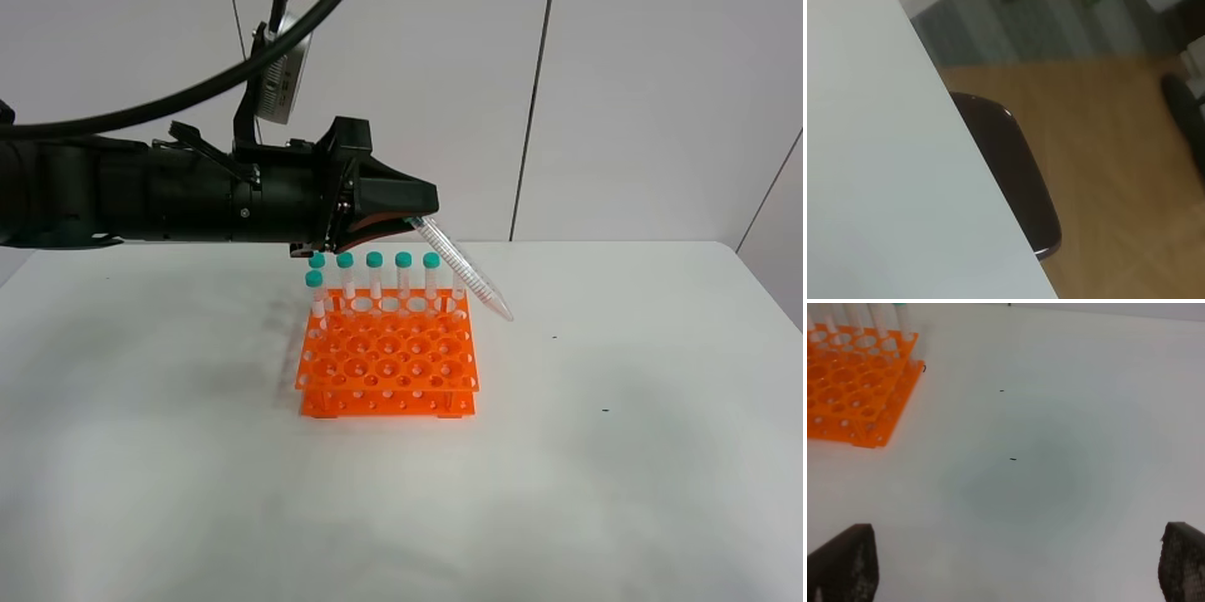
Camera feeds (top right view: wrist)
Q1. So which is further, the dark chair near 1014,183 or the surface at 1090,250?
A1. surface at 1090,250

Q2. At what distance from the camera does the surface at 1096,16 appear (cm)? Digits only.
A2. 333.3

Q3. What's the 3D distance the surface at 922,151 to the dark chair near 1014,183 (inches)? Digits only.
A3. 27.1

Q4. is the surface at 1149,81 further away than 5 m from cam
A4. nope

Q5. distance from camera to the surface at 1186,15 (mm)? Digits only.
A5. 4249

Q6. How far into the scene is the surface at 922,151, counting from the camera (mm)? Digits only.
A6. 531

